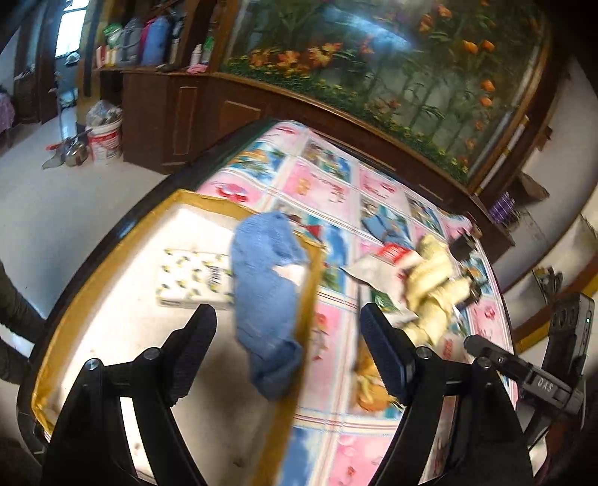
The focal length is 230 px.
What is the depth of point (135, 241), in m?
0.196
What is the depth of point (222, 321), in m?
0.206
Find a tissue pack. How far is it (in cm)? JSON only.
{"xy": [194, 279], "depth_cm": 19.7}
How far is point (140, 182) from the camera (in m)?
1.285
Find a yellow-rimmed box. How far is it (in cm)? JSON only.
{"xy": [307, 299], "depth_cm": 21.9}
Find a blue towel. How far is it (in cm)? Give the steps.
Location: (267, 283)
Edges: (233, 307), (297, 304)
Span in pixels = √((297 − 233)² + (307 − 304)²) = 64 px
True span ≈ 5.7 cm
Depth = focal length × true span / span in pixels = 230 × 5.7 / 64 = 20.5 cm
